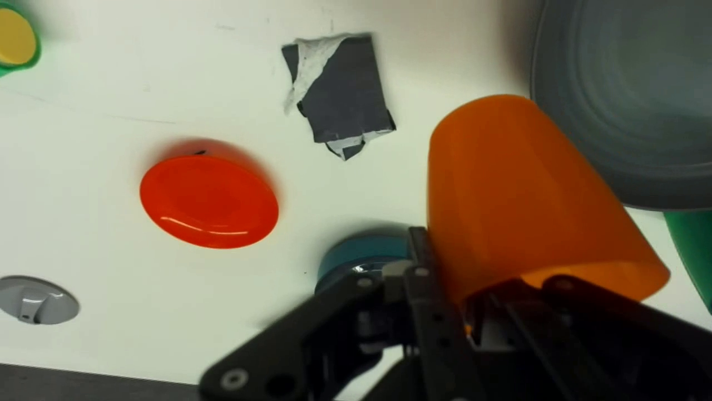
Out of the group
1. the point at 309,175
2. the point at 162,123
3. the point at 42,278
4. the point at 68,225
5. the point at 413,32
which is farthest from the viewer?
the point at 42,278

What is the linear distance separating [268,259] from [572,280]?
276mm

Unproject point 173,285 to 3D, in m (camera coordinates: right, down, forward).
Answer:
(-0.172, 0.079, 0.382)

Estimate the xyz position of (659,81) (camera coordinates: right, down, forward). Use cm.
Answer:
(17.6, -7.0, 23.9)

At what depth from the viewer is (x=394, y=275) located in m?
0.13

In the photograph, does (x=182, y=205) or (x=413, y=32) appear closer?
(x=413, y=32)

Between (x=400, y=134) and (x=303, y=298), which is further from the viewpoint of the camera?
(x=303, y=298)

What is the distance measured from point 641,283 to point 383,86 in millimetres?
162

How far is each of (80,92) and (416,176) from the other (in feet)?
0.71

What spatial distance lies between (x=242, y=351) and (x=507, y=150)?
107 mm

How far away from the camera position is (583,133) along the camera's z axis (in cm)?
25.8

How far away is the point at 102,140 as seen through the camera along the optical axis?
265 mm

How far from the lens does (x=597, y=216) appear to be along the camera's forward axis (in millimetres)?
126

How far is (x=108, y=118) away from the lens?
0.25m

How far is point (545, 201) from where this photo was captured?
0.418 ft

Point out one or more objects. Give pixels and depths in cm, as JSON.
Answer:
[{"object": "red dish", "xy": [208, 204], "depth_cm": 29.8}]

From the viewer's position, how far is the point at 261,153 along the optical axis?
0.900 feet

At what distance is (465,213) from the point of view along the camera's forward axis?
0.14m
